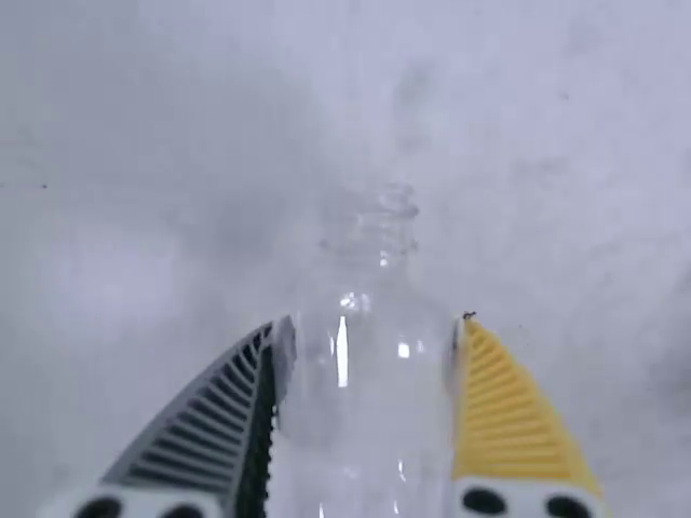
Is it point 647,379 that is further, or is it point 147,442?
point 647,379

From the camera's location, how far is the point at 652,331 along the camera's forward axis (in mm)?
149

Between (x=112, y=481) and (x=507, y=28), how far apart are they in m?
0.13

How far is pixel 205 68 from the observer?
12.8 cm

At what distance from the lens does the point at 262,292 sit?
147 mm

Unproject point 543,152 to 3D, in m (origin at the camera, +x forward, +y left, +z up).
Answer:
(0.134, -0.054, 0.030)

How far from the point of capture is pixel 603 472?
0.539 feet

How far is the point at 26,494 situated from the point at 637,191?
0.22 meters

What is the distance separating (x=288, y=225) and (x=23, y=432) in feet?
0.38

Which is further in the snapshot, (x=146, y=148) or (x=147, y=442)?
(x=146, y=148)

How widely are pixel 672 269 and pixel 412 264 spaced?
7.6cm

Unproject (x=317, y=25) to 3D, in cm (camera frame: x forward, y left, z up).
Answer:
(12.5, 0.7, 6.1)

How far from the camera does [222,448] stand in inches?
3.37

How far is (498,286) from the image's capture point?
0.14m

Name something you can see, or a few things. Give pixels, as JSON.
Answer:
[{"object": "clear bottle", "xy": [373, 270]}]

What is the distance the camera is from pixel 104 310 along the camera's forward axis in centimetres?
14.9

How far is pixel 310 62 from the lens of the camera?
0.13 meters
